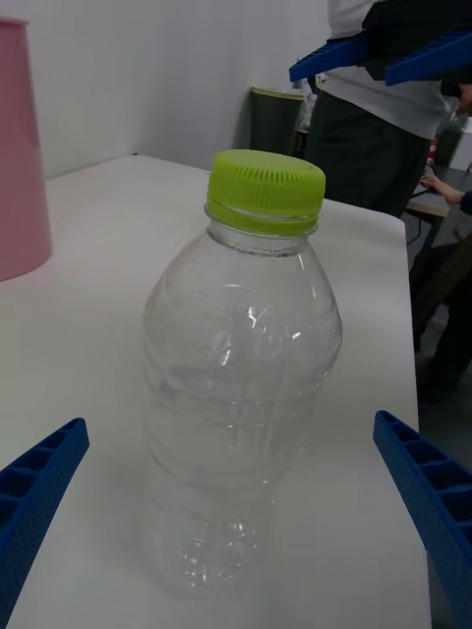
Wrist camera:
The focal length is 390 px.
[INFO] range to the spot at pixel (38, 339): 329 millimeters
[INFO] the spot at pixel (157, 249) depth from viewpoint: 497 millimeters
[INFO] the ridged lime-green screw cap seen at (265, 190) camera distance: 94 millimeters
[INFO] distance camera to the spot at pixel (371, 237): 640 millimeters
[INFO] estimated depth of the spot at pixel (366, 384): 339 millimeters
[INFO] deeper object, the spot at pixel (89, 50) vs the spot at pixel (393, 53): the spot at pixel (89, 50)
